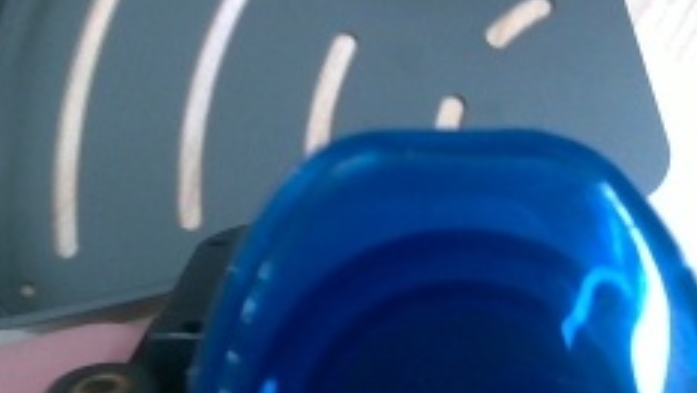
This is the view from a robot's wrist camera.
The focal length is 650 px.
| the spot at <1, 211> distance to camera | 20.6 cm |
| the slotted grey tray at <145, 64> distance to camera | 21.8 cm |
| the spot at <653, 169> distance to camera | 20.8 cm |
